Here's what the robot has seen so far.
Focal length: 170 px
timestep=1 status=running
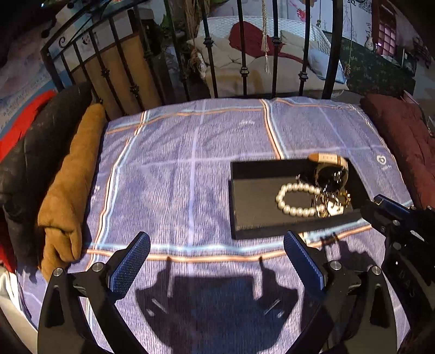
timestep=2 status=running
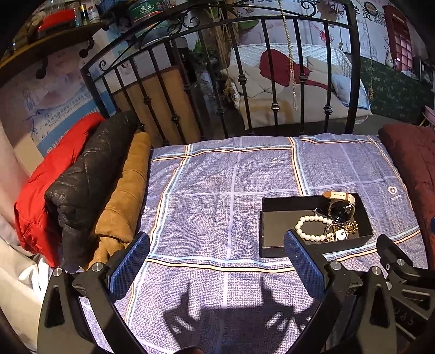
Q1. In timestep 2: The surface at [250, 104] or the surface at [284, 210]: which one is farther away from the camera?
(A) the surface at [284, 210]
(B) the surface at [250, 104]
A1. B

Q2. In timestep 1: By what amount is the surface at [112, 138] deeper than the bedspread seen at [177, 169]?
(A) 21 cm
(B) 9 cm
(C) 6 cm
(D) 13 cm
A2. B

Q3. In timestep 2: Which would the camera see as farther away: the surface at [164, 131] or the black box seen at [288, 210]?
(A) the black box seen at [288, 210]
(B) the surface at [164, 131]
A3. B

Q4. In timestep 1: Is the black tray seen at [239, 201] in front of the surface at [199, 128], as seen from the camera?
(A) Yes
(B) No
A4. A

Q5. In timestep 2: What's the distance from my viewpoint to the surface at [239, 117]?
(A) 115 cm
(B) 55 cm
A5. A

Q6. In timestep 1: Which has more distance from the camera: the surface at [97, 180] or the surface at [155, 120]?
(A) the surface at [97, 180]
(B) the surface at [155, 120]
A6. B

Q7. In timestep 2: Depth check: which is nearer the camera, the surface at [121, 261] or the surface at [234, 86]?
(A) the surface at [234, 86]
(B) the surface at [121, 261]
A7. B

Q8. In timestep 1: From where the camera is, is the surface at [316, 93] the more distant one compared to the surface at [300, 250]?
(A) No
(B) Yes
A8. B

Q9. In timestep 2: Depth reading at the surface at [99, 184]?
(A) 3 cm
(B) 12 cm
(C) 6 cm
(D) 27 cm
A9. D

